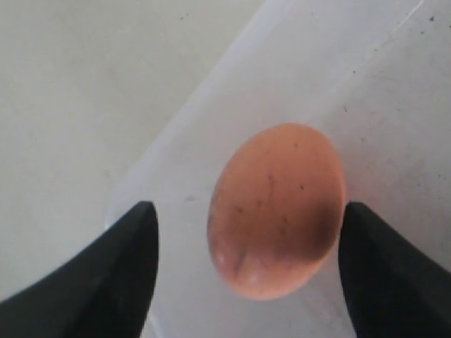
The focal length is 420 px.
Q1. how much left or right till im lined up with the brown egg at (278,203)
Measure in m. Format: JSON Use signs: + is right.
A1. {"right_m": 0.008}

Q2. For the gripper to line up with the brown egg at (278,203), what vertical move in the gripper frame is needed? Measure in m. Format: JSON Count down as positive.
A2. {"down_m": -0.008}

